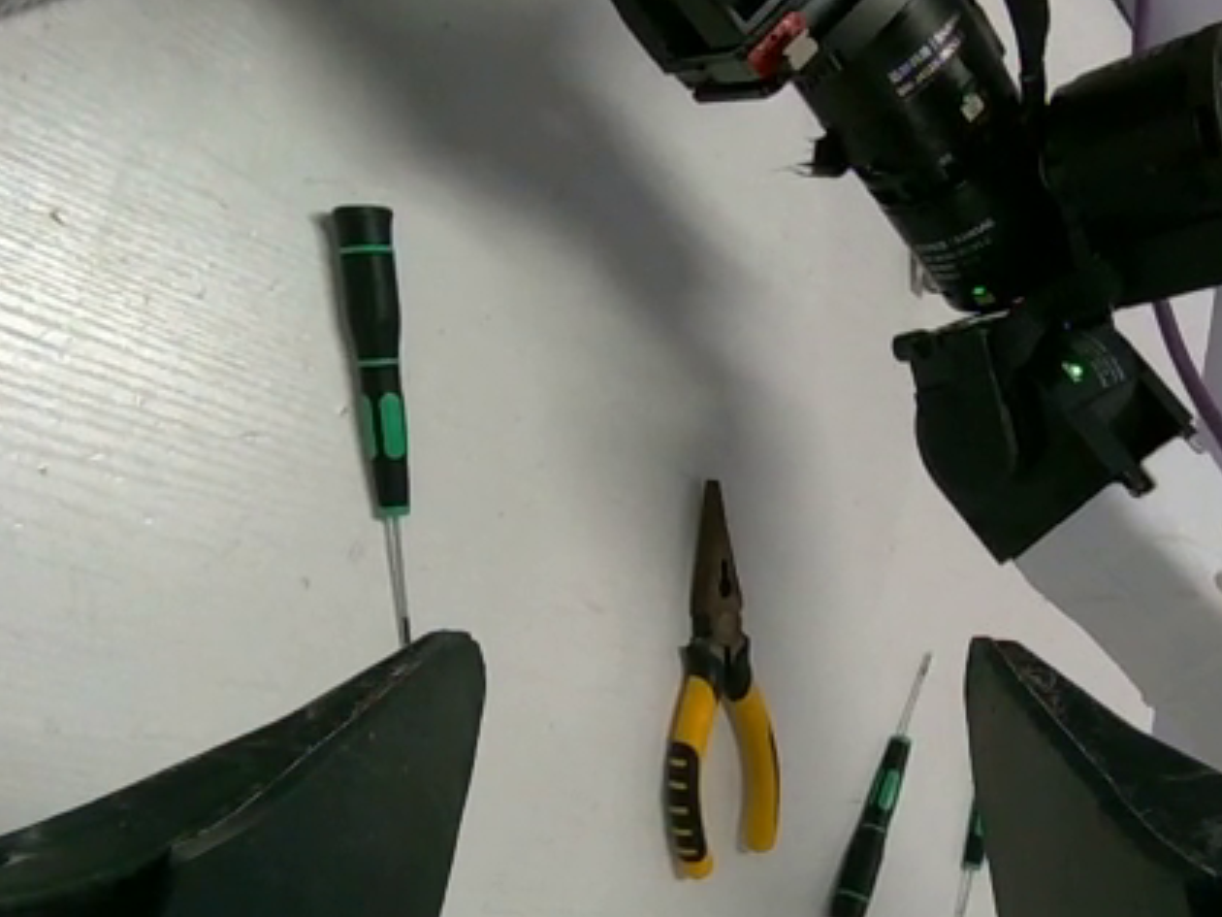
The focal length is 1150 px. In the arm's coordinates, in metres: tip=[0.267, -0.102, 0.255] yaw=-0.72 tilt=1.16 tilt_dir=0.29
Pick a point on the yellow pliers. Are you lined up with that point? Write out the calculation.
Yellow pliers: at (720, 676)
Where the gripper would land, going straight down: (50, 600)
Gap right in the picture: about 0.248 m
Gap up in the picture: about -0.040 m
Picture right, in the arm's axes = (cos(yaw), sin(yaw)) = (cos(-0.72), sin(-0.72)) = (0.752, -0.659)
Picture up, in the arm's axes = (-sin(yaw), cos(yaw)) = (0.659, 0.752)
Move = gap right * picture right + gap up * picture up = 0.248 * (0.752, -0.659) + (-0.040) * (0.659, 0.752) = (0.160, -0.194) m
Target = tip + move = (0.267, -0.102) + (0.160, -0.194) = (0.427, -0.296) m
Length of the move = sqrt(0.160^2 + (-0.194)^2) = 0.251 m
Lined up (within 0.02 m)? 0.251 >= 0.02, so no
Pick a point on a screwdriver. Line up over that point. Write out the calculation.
Screwdriver: at (862, 860)
Where the gripper would land, going straight down: (50, 600)
Gap right in the picture: about 0.355 m
Gap up in the picture: about -0.141 m
Picture right, in the arm's axes = (cos(yaw), sin(yaw)) = (cos(-0.72), sin(-0.72)) = (0.752, -0.659)
Picture up, in the arm's axes = (-sin(yaw), cos(yaw)) = (0.659, 0.752)
Move = gap right * picture right + gap up * picture up = 0.355 * (0.752, -0.659) + (-0.141) * (0.659, 0.752) = (0.174, -0.340) m
Target = tip + move = (0.267, -0.102) + (0.174, -0.340) = (0.441, -0.442) m
Length of the move = sqrt(0.174^2 + (-0.340)^2) = 0.382 m
Already lined up (within 0.02 m)? 0.382 >= 0.02, so no
